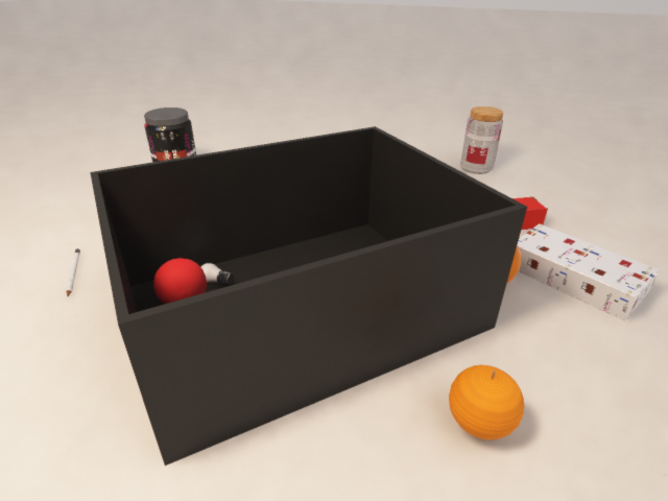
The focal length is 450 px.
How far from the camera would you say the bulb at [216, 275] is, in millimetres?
615 mm.
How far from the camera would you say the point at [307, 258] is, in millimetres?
689 mm.
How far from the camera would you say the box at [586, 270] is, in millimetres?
604 mm.
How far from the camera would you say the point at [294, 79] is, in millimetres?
1712 mm.
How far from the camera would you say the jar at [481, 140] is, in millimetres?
929 mm.
